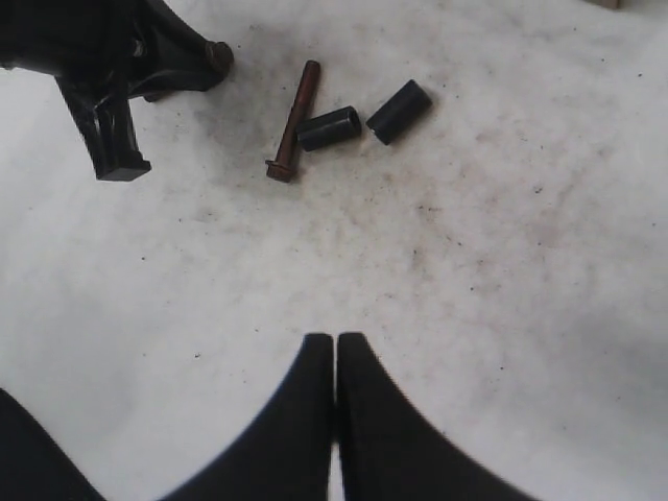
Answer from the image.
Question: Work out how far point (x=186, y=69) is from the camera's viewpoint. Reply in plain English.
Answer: Relative to the camera, point (x=186, y=69) sits at a depth of 300 millimetres.

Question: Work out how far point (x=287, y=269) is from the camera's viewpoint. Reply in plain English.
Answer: Relative to the camera, point (x=287, y=269) sits at a depth of 307 millimetres.

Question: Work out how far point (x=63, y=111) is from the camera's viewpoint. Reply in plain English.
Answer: Relative to the camera, point (x=63, y=111) sits at a depth of 391 millimetres.

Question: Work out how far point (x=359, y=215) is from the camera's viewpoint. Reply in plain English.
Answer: Relative to the camera, point (x=359, y=215) sits at a depth of 292 millimetres.

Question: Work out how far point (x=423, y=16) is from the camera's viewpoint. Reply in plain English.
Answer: Relative to the camera, point (x=423, y=16) sits at a depth of 286 millimetres.

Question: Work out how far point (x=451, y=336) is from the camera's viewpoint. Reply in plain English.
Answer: Relative to the camera, point (x=451, y=336) sits at a depth of 267 millimetres.

